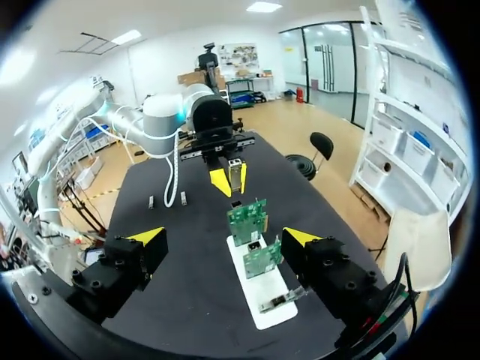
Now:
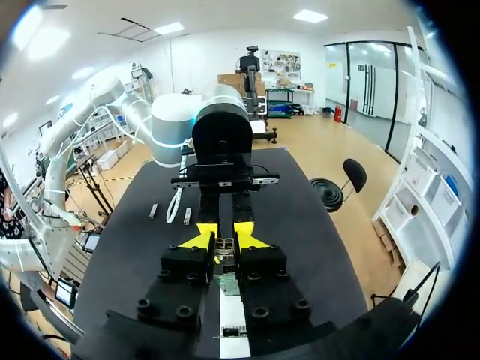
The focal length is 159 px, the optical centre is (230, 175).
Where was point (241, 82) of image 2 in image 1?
[201, 80]
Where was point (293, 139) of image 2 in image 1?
[259, 125]
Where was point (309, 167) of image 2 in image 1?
[279, 146]
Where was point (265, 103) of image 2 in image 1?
[227, 96]
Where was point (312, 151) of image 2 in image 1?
[279, 133]
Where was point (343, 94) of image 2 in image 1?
[303, 75]
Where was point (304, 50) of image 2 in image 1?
[259, 40]
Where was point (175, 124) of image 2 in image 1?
[164, 119]
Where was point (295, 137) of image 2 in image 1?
[260, 123]
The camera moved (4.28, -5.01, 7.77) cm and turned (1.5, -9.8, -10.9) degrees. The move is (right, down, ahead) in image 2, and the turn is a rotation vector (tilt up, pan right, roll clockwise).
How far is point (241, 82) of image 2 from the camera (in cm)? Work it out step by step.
Same point in image 1: (201, 80)
Lens distortion: too large to triangulate
Estimated depth ≈ 271.0 cm
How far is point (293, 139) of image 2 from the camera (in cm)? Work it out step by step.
Same point in image 1: (259, 125)
Lens distortion: too large to triangulate
Estimated depth ≈ 243.7 cm
